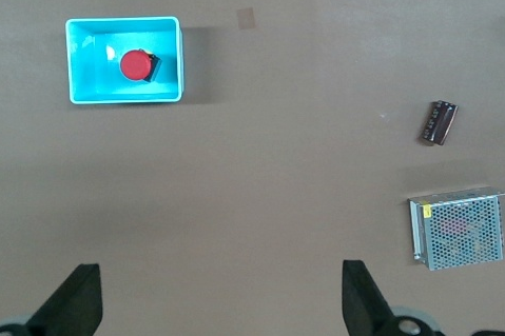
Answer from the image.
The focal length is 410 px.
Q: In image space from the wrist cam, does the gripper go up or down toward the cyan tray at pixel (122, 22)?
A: For pointing at the cyan tray at pixel (122, 22), the required shift in the wrist image is up.
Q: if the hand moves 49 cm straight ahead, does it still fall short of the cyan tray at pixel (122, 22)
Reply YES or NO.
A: NO
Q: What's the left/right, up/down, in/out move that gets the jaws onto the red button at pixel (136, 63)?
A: Using the gripper's own axes, the move from the fingertips to the red button at pixel (136, 63) is 13.3 cm to the left, 9.9 cm up and 36.0 cm forward.
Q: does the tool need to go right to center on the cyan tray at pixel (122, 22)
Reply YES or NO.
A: NO
